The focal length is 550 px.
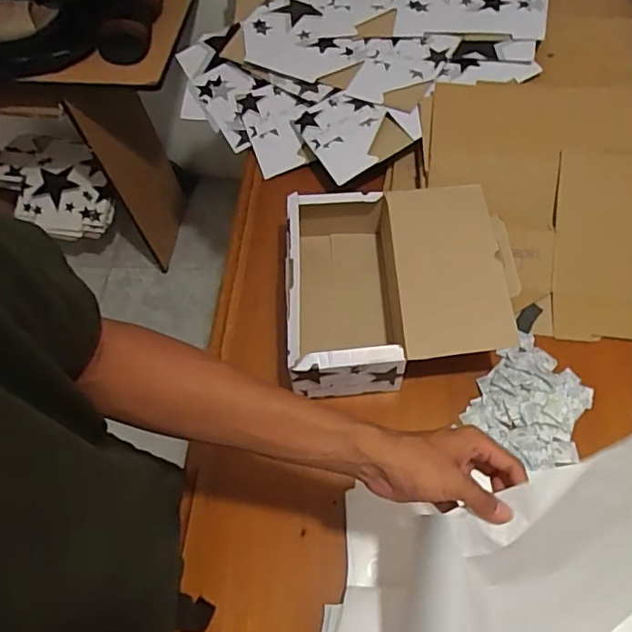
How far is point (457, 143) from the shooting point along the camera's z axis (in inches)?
35.68

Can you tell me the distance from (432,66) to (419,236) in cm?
37.1

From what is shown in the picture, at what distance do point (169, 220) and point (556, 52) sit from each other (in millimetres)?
1457

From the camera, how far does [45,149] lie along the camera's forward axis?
6.042 feet

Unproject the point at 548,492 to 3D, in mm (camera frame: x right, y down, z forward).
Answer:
(193, 145, 435)

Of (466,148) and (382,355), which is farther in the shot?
(466,148)

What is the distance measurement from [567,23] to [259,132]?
643 millimetres

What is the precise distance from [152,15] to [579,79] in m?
0.978

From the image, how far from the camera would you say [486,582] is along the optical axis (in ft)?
1.567

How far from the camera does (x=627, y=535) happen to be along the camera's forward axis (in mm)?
479

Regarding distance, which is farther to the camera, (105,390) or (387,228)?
(387,228)

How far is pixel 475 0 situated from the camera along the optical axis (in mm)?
1003

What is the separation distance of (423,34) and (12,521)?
38.81 inches

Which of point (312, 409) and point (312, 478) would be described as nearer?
point (312, 409)

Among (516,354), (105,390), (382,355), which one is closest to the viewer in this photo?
(105,390)

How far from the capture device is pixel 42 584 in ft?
1.130

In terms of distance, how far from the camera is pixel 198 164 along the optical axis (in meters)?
2.070

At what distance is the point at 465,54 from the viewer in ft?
3.108

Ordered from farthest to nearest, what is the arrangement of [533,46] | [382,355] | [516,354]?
[533,46], [516,354], [382,355]

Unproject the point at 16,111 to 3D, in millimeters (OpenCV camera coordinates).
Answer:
(-693, -491, 1388)

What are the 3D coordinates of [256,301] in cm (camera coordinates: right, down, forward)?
(-8.5, -2.5, 86.4)

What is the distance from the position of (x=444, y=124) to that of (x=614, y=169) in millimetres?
295

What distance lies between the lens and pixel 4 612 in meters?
0.323
